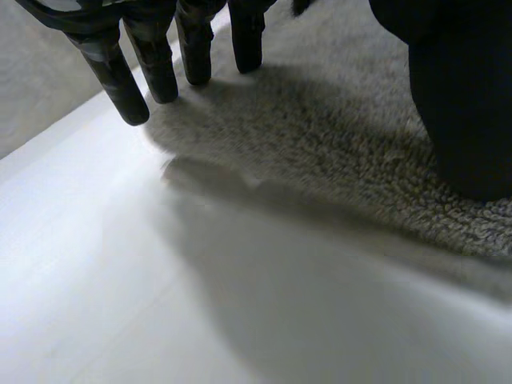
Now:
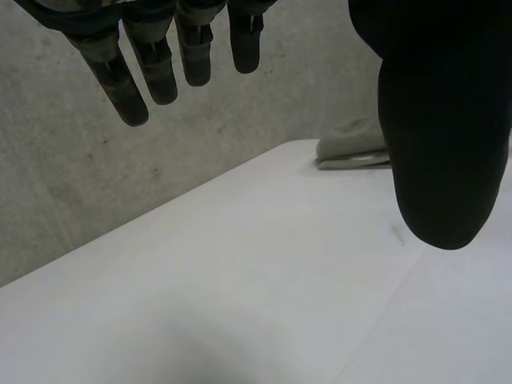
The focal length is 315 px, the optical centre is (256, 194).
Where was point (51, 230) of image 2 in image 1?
[59, 80]
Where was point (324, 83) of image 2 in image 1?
out of view
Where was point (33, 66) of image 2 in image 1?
out of view
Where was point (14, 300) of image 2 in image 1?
[41, 143]
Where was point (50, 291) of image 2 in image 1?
[68, 130]
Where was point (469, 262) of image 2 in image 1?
out of view
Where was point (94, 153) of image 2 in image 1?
out of view
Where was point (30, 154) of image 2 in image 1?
out of view
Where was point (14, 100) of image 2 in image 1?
out of view
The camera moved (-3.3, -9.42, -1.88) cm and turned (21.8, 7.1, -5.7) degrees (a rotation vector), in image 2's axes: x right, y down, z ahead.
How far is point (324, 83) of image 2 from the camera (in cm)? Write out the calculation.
In image 1: out of view, so can't triangulate
Depth ≈ 108.0 cm
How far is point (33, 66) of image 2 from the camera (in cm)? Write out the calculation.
In image 1: out of view, so can't triangulate
Depth ≈ 52.2 cm
